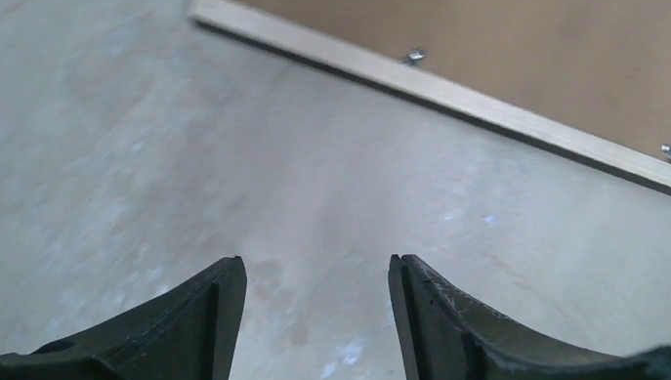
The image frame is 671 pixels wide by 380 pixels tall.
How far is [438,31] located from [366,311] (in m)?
0.180

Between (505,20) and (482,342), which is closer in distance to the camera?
(482,342)

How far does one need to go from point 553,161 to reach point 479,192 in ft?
0.190

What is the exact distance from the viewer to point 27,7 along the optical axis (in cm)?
22.8

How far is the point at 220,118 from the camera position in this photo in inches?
9.69

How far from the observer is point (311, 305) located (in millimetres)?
257

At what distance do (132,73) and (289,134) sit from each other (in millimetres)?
94

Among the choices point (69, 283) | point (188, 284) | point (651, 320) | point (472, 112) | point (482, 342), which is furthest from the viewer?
point (651, 320)

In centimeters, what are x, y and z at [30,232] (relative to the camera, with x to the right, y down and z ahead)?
(-16.7, 2.4, 23.1)

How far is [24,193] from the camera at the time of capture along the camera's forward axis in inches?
9.05

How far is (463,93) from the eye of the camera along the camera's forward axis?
26.5 centimetres

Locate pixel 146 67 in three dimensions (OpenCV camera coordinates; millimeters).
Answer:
(-107, -69, 239)

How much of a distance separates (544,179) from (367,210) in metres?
0.124

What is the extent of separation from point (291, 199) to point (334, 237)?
0.035 meters

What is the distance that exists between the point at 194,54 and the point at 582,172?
10.35 inches

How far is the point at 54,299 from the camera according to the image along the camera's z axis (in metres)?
0.233

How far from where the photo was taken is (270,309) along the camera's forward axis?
25.2cm

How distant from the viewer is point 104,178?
236mm

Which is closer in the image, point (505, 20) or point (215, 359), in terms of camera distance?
point (215, 359)

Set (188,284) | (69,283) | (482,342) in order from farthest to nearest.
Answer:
(69,283) > (188,284) > (482,342)

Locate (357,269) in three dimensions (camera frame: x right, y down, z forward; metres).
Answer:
(0.014, 0.049, 0.261)

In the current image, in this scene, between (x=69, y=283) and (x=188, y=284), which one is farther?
(x=69, y=283)

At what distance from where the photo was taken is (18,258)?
230mm
